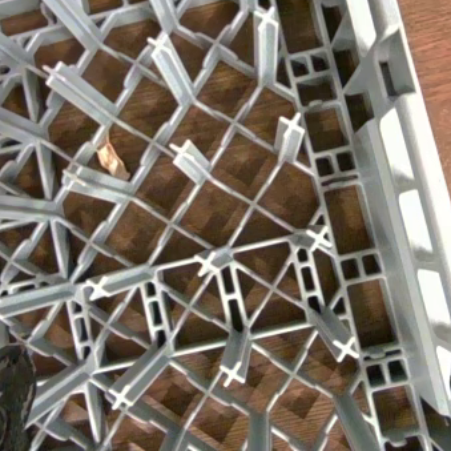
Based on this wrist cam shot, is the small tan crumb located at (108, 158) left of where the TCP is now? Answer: Yes.
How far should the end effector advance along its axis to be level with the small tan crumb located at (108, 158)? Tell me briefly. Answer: Roughly 21.2 centimeters.
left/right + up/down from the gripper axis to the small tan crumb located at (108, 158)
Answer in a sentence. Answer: Shift 9.4 centimeters to the left and 2.5 centimeters down.
